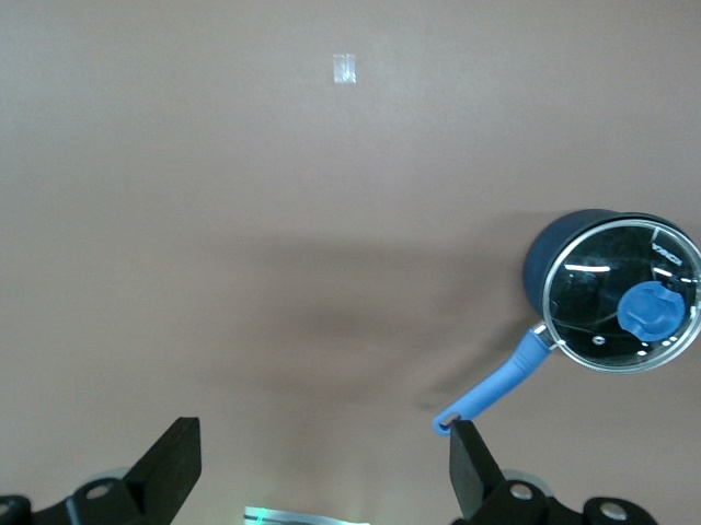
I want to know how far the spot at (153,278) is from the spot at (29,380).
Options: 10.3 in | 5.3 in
10.3 in
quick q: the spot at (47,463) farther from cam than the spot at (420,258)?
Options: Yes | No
Yes
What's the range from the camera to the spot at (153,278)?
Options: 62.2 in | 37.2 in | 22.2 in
22.2 in
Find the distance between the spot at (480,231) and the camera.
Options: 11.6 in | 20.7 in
20.7 in
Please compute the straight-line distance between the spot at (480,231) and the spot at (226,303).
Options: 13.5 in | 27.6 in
13.5 in
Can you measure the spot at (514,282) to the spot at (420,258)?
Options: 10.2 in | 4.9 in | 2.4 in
4.9 in
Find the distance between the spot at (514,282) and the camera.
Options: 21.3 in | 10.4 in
21.3 in
